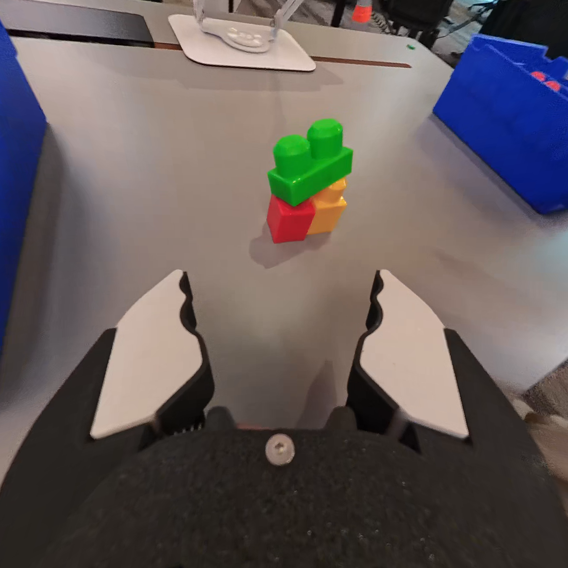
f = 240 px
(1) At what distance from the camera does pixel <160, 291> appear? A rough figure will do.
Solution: 10cm.
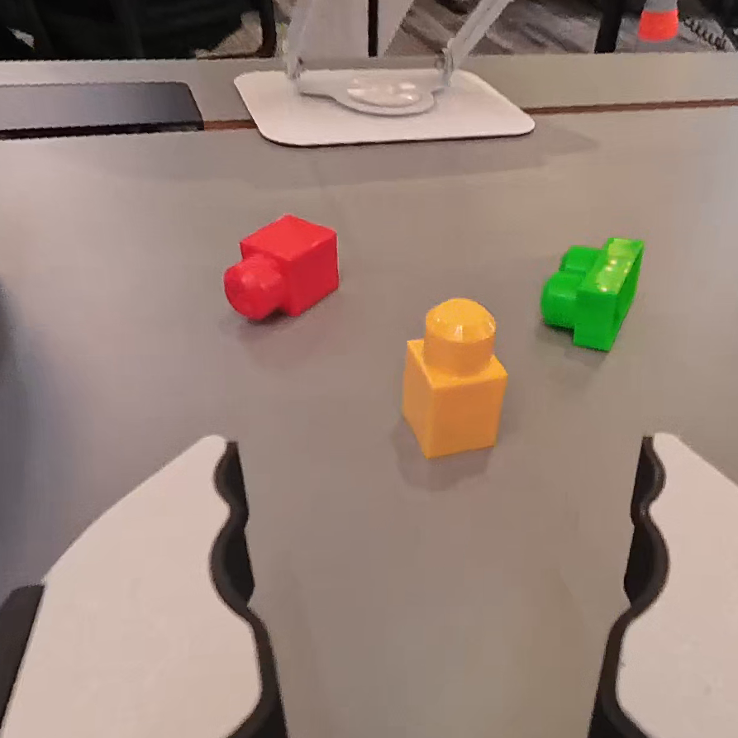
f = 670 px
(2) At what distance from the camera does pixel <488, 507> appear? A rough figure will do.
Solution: 25cm.
